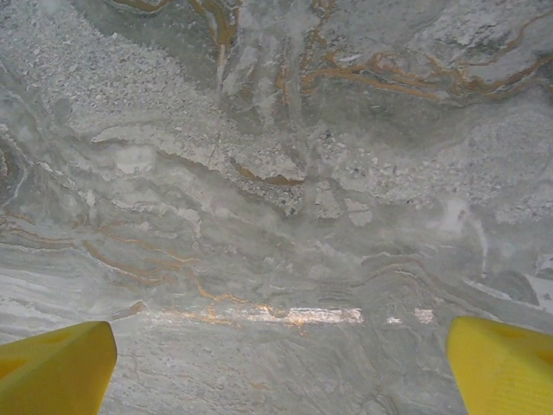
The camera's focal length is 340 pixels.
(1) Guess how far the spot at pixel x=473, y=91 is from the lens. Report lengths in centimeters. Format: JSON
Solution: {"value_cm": 15.7}
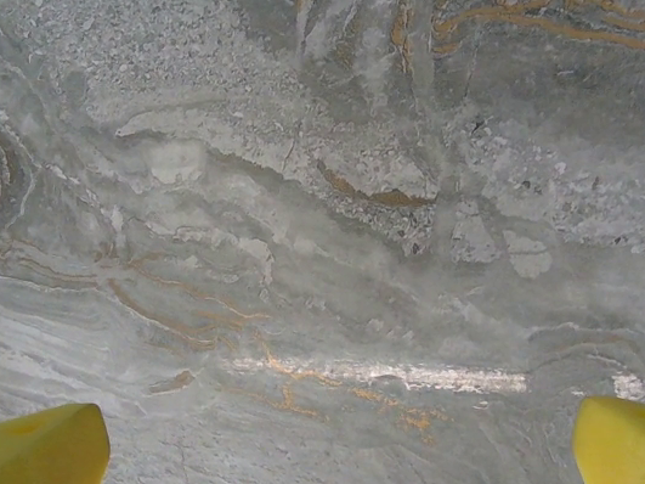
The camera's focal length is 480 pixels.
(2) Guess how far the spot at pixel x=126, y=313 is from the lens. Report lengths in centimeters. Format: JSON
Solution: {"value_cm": 19.8}
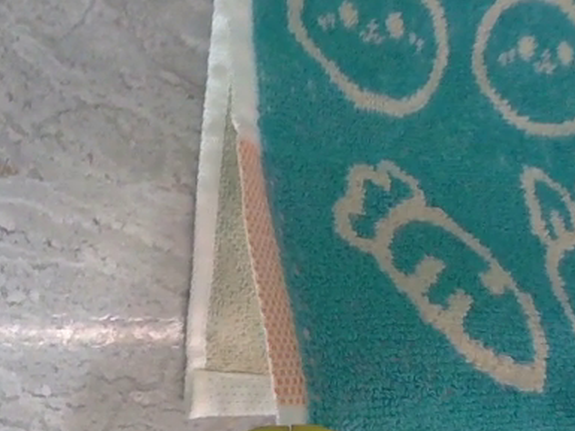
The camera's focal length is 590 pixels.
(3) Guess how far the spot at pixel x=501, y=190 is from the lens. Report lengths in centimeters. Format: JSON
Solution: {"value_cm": 15.5}
